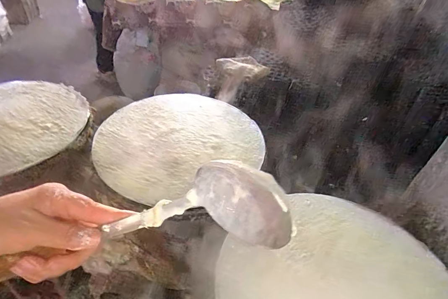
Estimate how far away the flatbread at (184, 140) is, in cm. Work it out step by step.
Edges: (98, 174), (255, 122)
True size ≈ 40.1 cm
Size in the image = √((255 − 98)² + (174 − 122)²) = 165 px
Focal length ≈ 310 px
Depth = focal length × true size / size in the image = 310 × 40.1 / 165 = 75.3 cm
